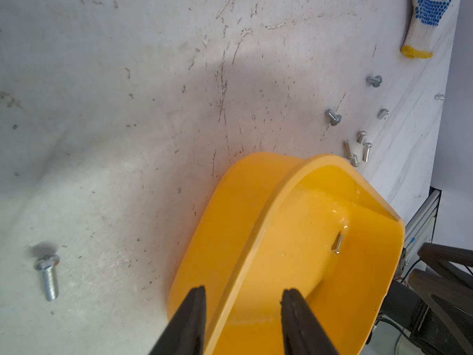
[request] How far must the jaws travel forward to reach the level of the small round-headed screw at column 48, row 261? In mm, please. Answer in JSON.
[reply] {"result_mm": 20}
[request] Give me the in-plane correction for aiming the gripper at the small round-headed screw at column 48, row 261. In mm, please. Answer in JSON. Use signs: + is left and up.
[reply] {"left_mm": 96, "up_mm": 0}
